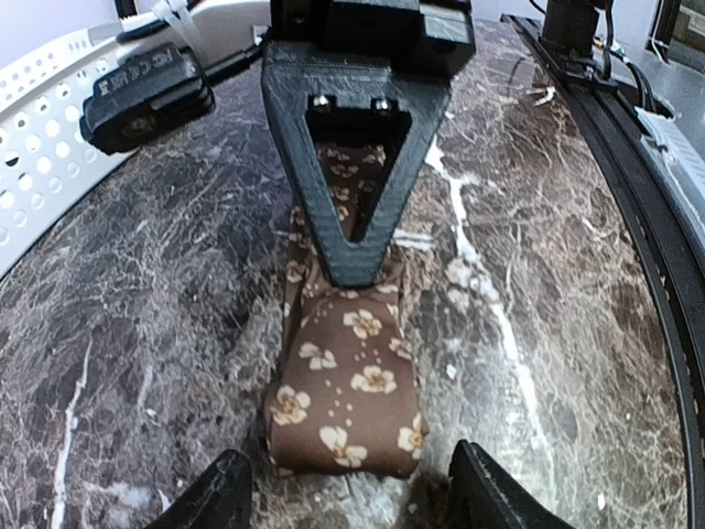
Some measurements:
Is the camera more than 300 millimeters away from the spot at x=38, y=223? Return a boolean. False
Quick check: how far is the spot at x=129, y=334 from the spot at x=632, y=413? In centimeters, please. Roughly 19.9 centimeters.
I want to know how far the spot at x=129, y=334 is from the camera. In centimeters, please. Its depth is about 13.7 centimeters.
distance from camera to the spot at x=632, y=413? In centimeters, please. Roughly 10.3 centimeters.
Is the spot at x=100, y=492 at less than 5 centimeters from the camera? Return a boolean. False
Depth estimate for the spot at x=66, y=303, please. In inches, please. I'd estimate 5.8 inches.
